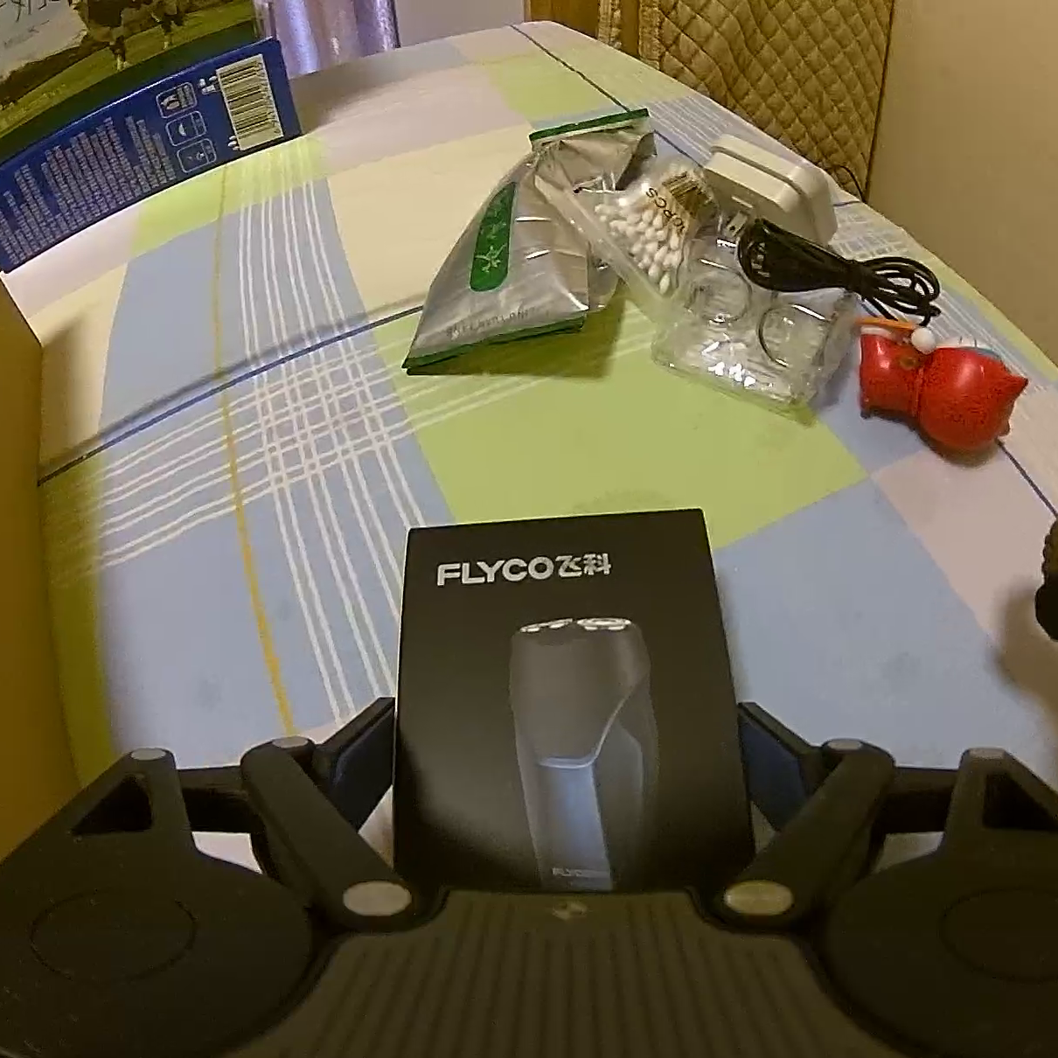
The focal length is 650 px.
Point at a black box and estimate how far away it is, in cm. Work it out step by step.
Location: (565, 680)
Edges: (397, 700), (734, 700)
Size in the image = 734 - 397 = 337 px
Actual size ≈ 7.6 cm
Distance from the camera = focal length · actual size / size in the image = 650 · 7.6 / 337 = 14.7 cm
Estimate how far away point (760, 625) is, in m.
0.203
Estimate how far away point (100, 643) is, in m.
0.201
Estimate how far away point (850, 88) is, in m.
0.659
